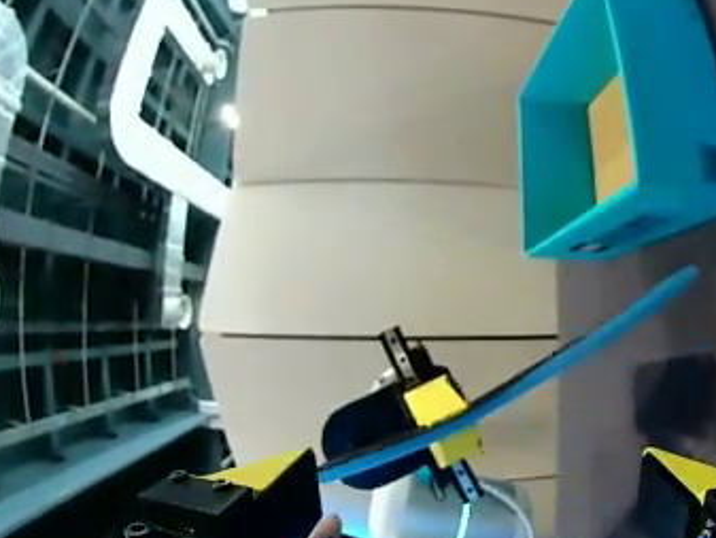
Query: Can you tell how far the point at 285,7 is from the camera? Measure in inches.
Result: 70.2
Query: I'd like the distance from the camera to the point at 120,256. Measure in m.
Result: 5.292
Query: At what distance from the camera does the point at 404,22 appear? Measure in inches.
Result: 69.6
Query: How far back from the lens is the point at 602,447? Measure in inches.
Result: 24.7
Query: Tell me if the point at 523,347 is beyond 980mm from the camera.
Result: yes
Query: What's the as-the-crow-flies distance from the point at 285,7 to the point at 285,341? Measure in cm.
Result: 144.3
